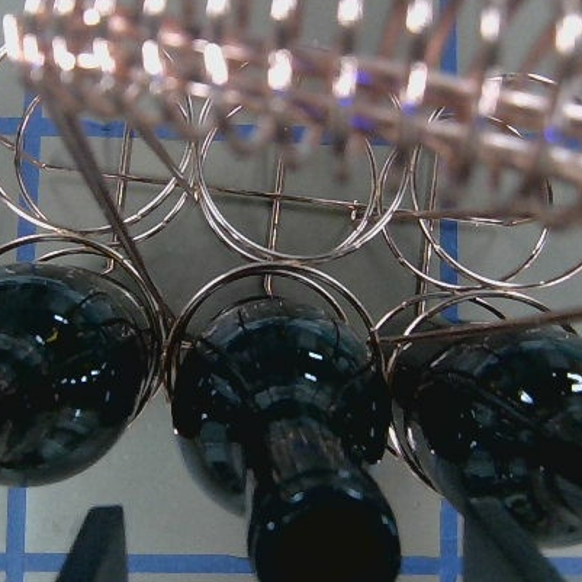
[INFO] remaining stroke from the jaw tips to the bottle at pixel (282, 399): 3.0 cm
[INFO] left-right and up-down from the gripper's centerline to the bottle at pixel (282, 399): Left: 0.1 cm, then up: 2.3 cm
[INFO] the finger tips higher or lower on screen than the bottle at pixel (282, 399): Lower
